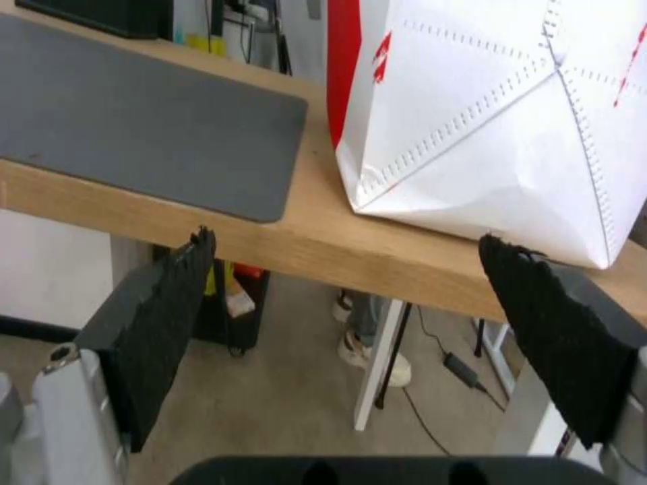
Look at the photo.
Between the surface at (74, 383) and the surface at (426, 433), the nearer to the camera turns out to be the surface at (74, 383).
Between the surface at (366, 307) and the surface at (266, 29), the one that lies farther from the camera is the surface at (266, 29).
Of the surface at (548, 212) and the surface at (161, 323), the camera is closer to the surface at (161, 323).
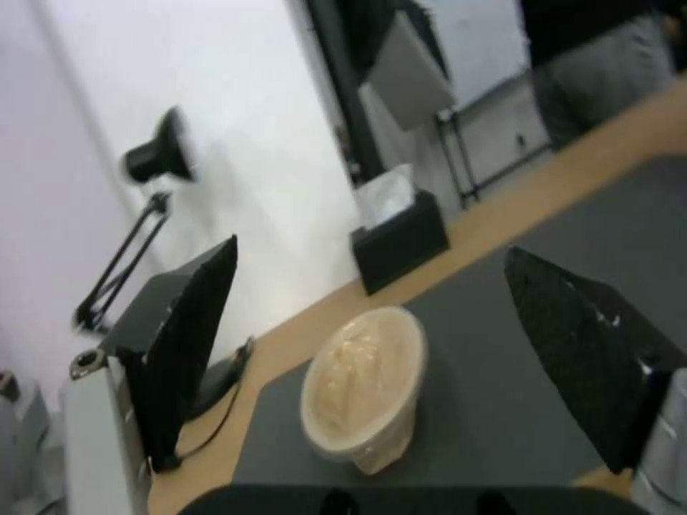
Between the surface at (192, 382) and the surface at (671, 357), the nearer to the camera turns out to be the surface at (671, 357).
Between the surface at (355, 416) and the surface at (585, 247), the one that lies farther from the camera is the surface at (585, 247).
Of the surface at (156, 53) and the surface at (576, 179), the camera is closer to the surface at (576, 179).
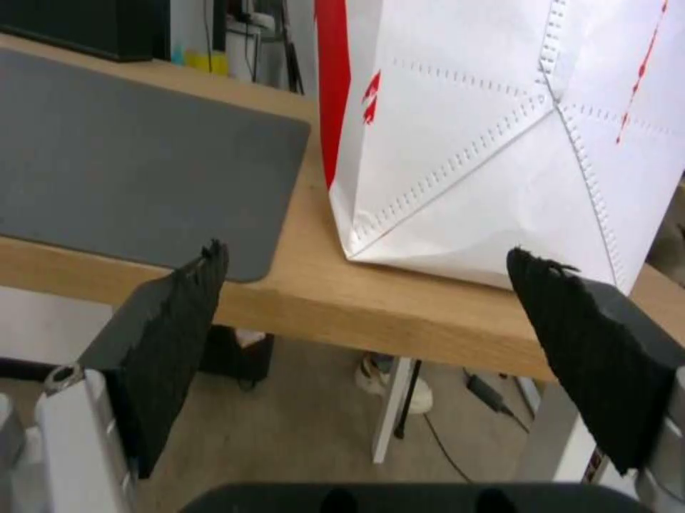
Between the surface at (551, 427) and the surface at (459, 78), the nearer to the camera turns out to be the surface at (459, 78).
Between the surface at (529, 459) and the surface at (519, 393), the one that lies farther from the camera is the surface at (519, 393).
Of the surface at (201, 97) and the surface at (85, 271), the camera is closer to the surface at (85, 271).
